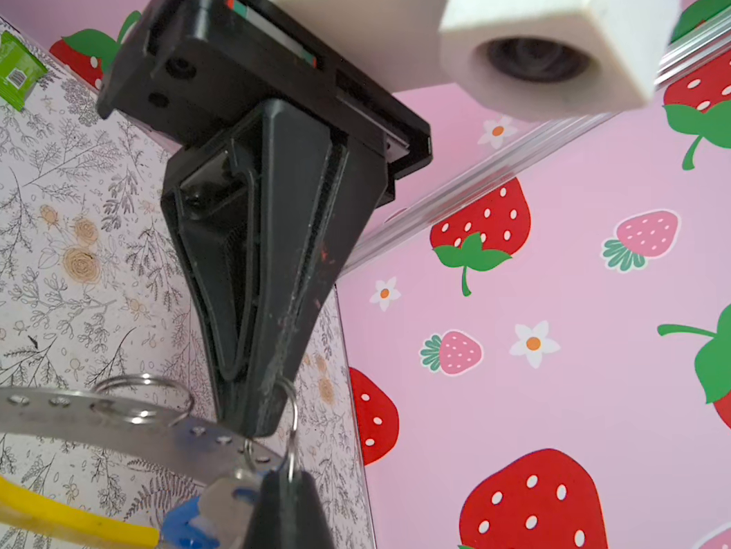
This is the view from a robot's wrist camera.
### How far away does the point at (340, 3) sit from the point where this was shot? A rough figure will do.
The camera is 11 centimeters from the point at (340, 3).

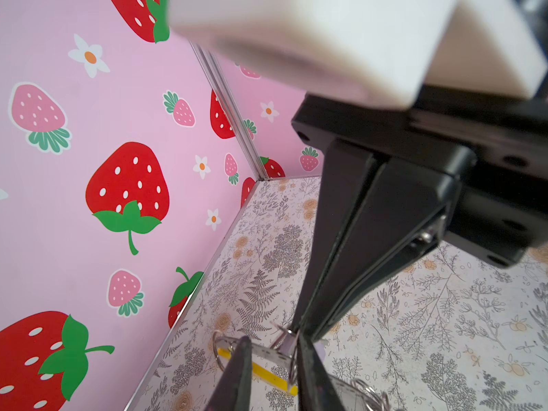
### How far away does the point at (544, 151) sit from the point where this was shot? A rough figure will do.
The camera is 6 centimeters from the point at (544, 151).

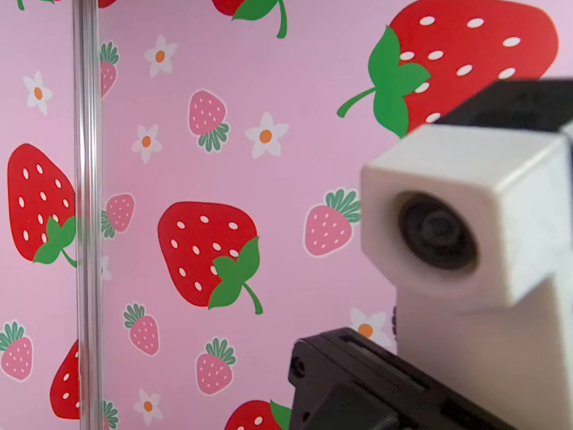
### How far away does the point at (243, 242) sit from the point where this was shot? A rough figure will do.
The camera is 66 centimeters from the point at (243, 242).

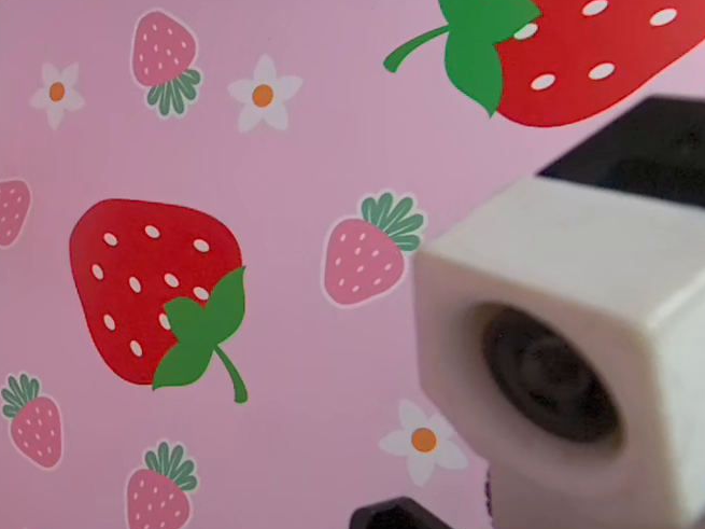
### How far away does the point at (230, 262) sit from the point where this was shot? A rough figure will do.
The camera is 65 centimeters from the point at (230, 262).

